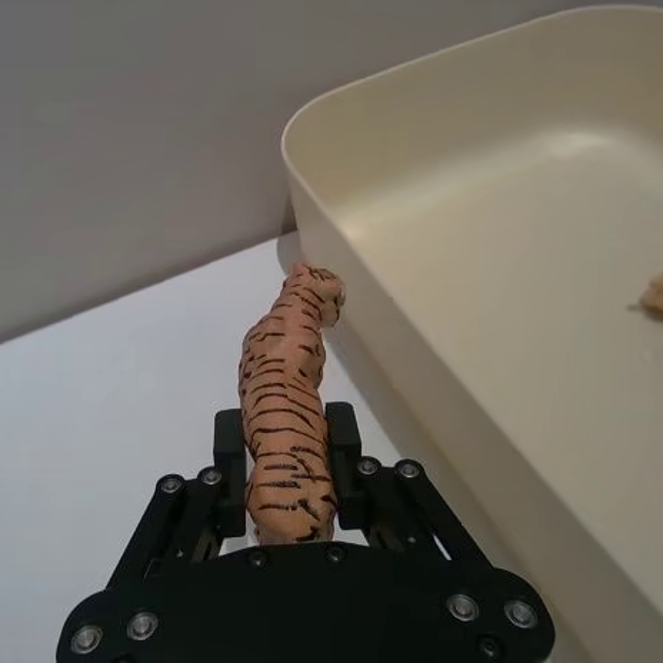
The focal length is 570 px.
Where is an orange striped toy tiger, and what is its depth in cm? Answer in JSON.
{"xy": [287, 406], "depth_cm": 15.7}
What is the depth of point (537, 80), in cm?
34.4
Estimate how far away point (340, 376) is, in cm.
28.1
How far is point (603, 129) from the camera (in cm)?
36.1
